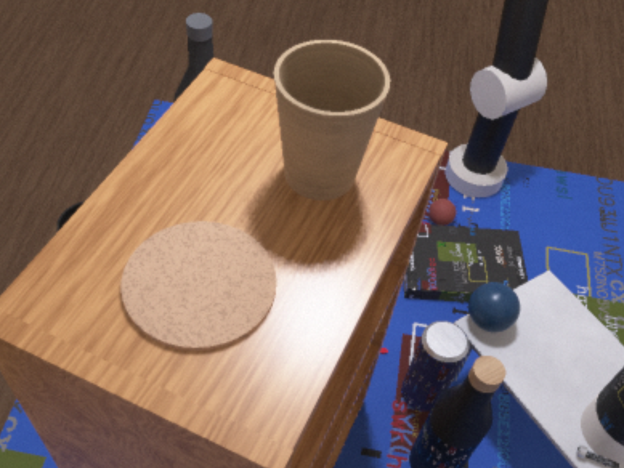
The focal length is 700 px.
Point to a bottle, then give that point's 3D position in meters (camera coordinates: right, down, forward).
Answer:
(456, 423), at (0.143, 0.188, 0.686)

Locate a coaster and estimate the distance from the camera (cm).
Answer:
(199,286), 42.1 cm

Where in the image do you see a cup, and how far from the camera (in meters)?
[321, 135], 0.421 meters

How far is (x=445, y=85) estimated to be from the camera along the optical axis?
2.52 metres

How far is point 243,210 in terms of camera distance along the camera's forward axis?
466 mm

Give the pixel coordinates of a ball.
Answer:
[494,306]

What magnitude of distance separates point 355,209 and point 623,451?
0.42m

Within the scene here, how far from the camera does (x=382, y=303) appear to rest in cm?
59.8

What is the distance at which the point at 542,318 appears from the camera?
820 mm

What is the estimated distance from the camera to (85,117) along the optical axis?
89.79 inches

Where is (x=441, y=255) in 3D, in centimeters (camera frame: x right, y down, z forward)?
(18.3, 3.1, 98.7)

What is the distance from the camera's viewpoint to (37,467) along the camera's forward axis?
77.7 centimetres

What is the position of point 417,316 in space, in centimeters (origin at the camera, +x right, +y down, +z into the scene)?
(14.4, 11.2, 94.7)

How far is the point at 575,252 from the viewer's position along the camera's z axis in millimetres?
1040

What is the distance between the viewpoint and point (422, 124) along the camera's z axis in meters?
2.39
